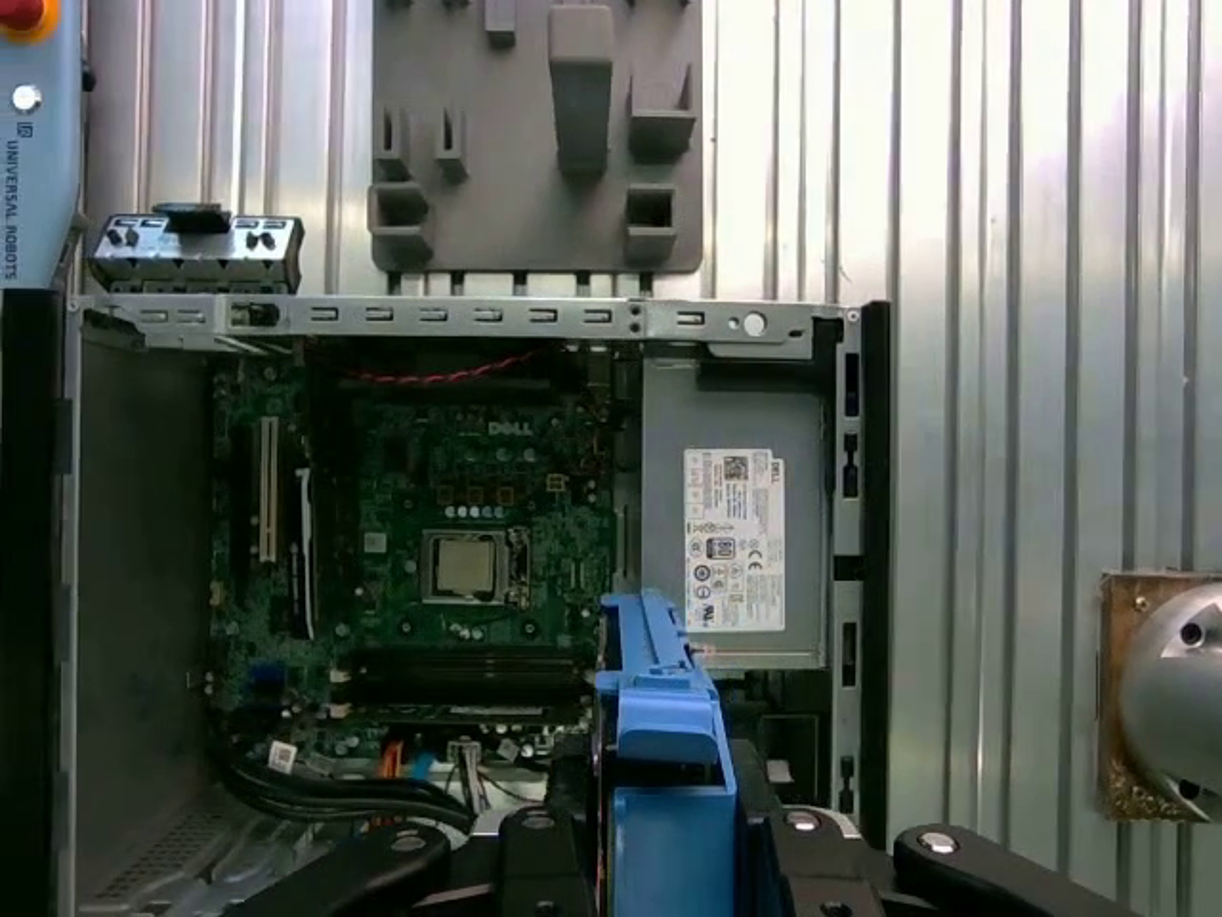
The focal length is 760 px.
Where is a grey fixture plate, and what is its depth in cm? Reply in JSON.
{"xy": [537, 134], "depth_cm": 47.3}
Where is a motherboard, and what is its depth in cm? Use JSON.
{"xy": [449, 554], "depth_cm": 45.2}
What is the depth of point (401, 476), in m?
0.46
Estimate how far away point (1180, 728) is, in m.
0.44
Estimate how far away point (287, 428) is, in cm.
44.9
